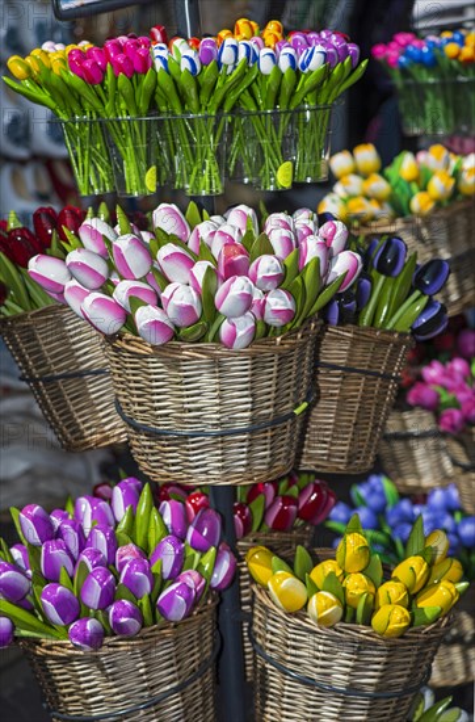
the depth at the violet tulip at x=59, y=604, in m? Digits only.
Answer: 1.90
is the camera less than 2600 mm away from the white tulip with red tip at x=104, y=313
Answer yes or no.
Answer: yes
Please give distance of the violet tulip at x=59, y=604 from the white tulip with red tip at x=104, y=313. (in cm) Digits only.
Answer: 37
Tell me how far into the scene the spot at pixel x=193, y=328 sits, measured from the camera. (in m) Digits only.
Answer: 1.85
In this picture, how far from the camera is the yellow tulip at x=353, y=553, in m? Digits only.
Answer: 2.02
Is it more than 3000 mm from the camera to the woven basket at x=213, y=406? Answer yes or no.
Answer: no
